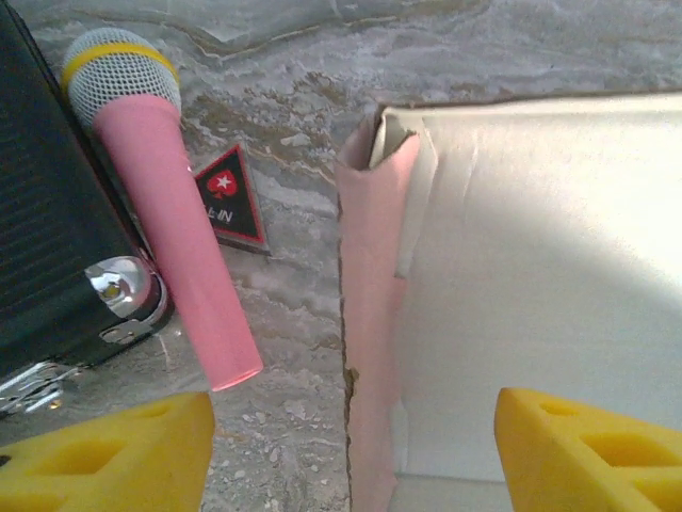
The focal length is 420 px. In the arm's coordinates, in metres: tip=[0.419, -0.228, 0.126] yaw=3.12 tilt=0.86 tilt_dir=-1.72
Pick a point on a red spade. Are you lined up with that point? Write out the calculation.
Red spade: at (221, 186)
Going straight down, the gripper lands at: (320, 425)
Error right in the image ≈ -0.054 m
Error up in the image ≈ 0.113 m
Image right, in the arm's axes = (cos(yaw), sin(yaw)) = (cos(3.12), sin(3.12)) = (-1.000, 0.022)
Image up, in the arm's axes = (-sin(yaw), cos(yaw)) = (-0.022, -1.000)
Move = error right × image right + error up × image up = -0.054 × (-1.000, 0.022) + 0.113 × (-0.022, -1.000) = (0.052, -0.114) m
New position = tip + move = (0.419, -0.228) + (0.052, -0.114) = (0.471, -0.342) m
Length of the move = √(0.052² + (-0.114)²) = 0.125 m
Lined up (within 0.02 m)? 0.125 ≥ 0.02, so no
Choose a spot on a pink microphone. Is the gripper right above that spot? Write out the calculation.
Pink microphone: at (119, 82)
Going straight down, the gripper lands at: (320, 425)
Error right in the image ≈ -0.095 m
Error up in the image ≈ 0.138 m
Image right, in the arm's axes = (cos(yaw), sin(yaw)) = (cos(3.12), sin(3.12)) = (-1.000, 0.022)
Image up, in the arm's axes = (-sin(yaw), cos(yaw)) = (-0.022, -1.000)
Move = error right × image right + error up × image up = -0.095 × (-1.000, 0.022) + 0.138 × (-0.022, -1.000) = (0.092, -0.140) m
New position = tip + move = (0.419, -0.228) + (0.092, -0.140) = (0.511, -0.368) m
Length of the move = √(0.092² + (-0.140)²) = 0.168 m
Lined up (within 0.02 m)? 0.168 ≥ 0.02, so no
